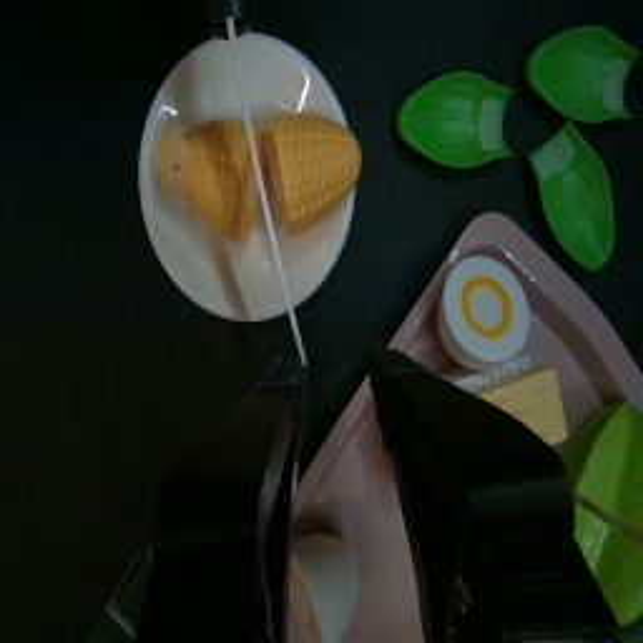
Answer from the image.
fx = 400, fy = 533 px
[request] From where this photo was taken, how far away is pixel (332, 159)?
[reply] It's roughly 16.5 cm from the lens.
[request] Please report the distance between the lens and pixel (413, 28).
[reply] Roughly 19.3 cm.
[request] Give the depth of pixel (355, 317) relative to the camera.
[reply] Pixel (355, 317) sits about 18.9 cm away.
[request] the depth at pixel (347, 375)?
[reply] 18.9 cm.
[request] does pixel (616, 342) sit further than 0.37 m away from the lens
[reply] no
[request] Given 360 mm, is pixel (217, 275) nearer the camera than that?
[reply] yes
